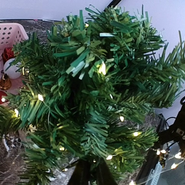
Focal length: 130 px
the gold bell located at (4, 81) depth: 24.4 centimetres
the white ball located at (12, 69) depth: 25.4 centimetres
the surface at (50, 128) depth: 9.2 centimetres
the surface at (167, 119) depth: 74.8 centimetres
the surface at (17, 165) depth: 19.8 centimetres
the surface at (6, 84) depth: 25.2 centimetres
